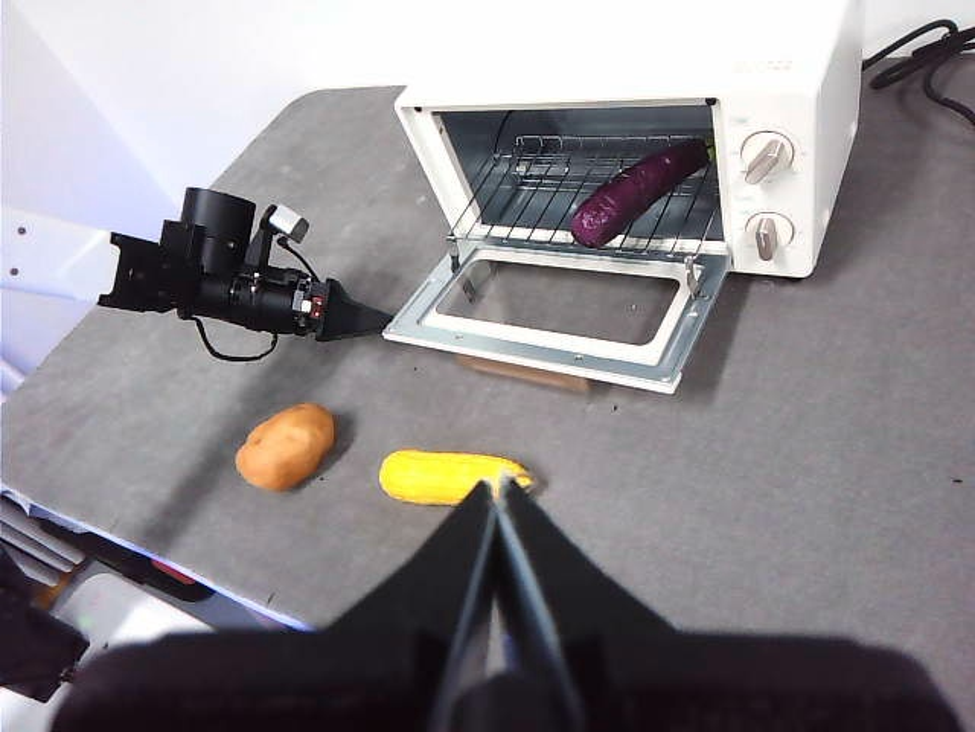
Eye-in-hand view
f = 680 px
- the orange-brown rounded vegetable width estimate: 93mm
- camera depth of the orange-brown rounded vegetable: 610mm
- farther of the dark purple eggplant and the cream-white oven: the dark purple eggplant
